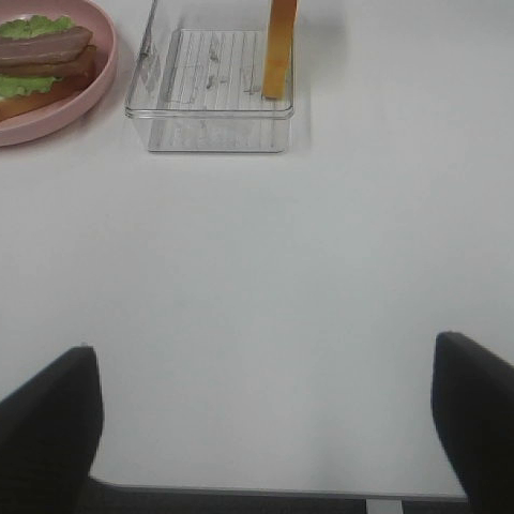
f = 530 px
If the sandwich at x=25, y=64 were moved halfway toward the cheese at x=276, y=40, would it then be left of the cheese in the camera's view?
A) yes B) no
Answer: A)
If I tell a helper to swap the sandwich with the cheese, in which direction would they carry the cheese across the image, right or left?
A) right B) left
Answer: B)
